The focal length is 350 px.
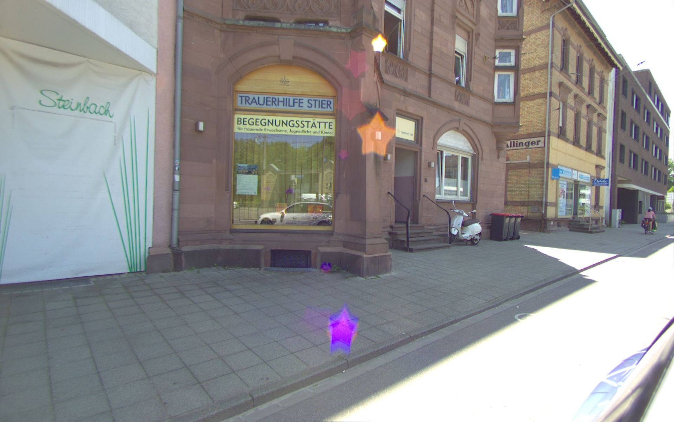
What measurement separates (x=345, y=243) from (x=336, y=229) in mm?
344

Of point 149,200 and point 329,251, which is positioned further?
point 329,251

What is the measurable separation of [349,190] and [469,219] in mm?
6377

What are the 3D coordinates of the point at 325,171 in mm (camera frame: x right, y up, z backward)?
(-140, 741, -7576)

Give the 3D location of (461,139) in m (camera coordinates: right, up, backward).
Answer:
(4.82, 2.43, -13.02)

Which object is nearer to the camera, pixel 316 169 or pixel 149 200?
pixel 149 200

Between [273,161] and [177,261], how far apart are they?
2.77 m

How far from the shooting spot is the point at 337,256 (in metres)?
6.80

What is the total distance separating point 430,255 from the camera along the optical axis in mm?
8956

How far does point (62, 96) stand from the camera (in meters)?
5.17

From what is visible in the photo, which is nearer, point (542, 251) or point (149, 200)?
point (149, 200)

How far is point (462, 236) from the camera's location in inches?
445

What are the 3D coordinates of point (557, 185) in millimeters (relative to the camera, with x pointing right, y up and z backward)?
(12890, 1165, -19964)

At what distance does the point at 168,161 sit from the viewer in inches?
244

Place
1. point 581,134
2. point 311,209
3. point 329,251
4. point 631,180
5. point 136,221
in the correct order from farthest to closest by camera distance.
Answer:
point 631,180
point 581,134
point 311,209
point 329,251
point 136,221

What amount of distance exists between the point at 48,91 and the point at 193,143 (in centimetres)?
214

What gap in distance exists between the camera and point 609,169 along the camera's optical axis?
2822cm

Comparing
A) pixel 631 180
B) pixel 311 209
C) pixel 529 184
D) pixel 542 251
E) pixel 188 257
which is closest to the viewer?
pixel 188 257

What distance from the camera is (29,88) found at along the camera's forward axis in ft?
16.1

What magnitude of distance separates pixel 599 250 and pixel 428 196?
20.6 feet

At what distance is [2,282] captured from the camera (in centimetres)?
479

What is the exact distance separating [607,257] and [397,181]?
650 cm

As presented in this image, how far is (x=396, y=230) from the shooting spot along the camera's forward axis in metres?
9.97
